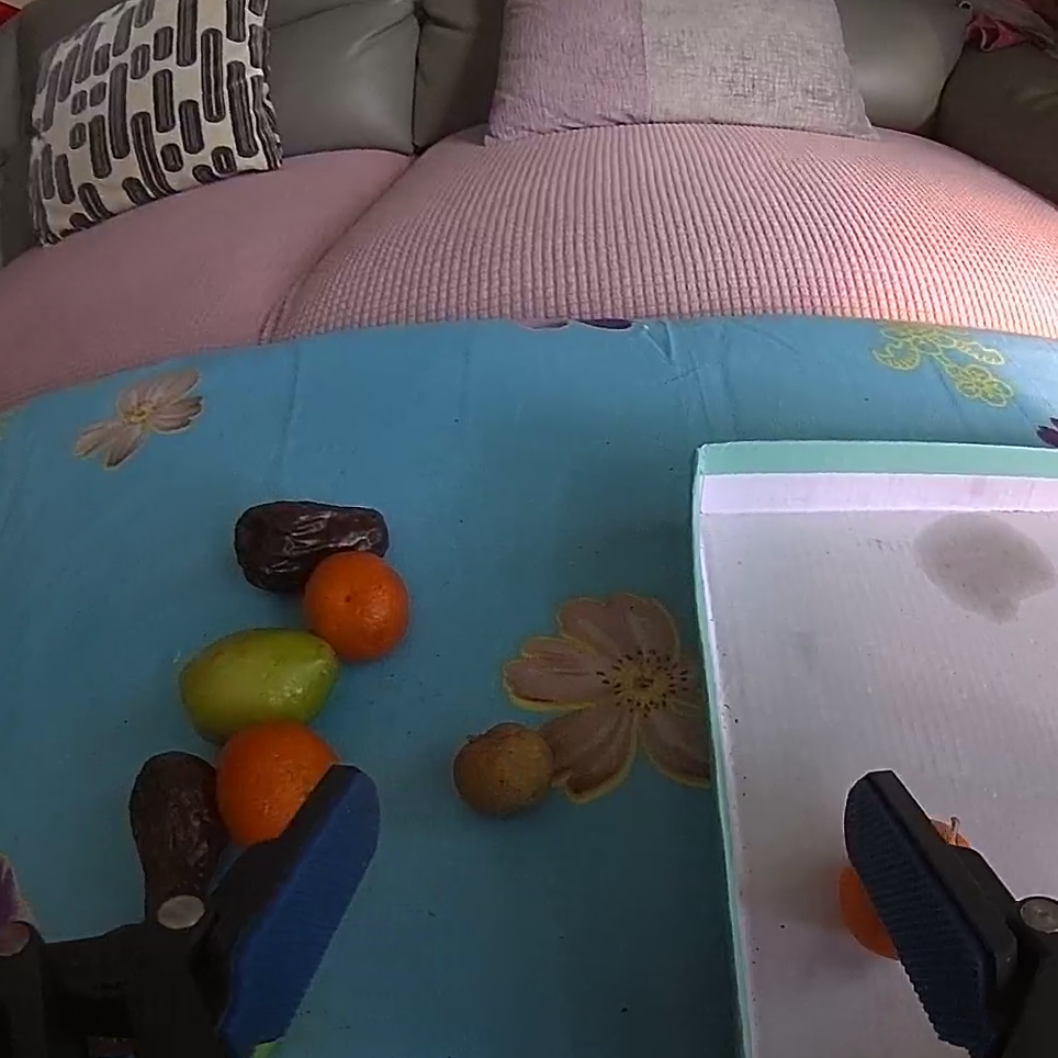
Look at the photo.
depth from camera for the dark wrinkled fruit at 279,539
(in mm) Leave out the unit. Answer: 209
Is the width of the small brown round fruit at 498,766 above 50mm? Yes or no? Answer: No
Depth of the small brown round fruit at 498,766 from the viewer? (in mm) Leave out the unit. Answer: 169
